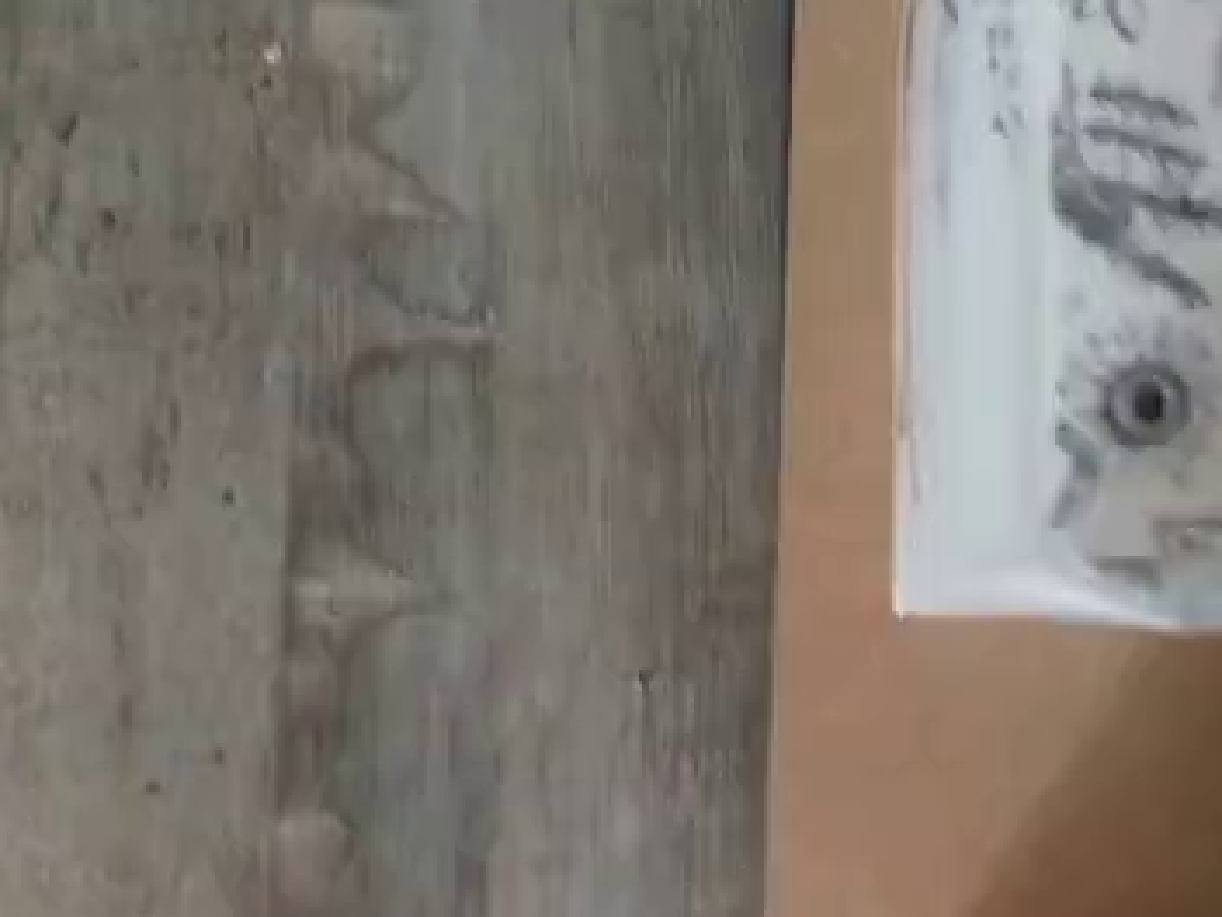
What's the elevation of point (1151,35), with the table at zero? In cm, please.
18.3 centimeters
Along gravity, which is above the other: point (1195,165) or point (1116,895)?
Point (1195,165)
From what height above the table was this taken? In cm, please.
34.2 centimeters
